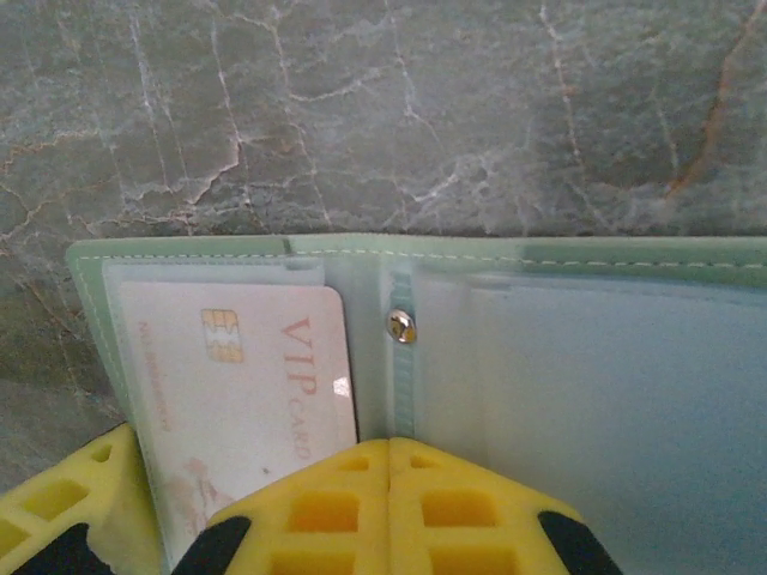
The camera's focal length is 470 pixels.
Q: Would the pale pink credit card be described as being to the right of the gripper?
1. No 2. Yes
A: 1
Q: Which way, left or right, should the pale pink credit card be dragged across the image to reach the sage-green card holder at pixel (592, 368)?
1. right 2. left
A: 1
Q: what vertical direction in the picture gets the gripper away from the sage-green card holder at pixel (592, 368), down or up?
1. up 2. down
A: 2
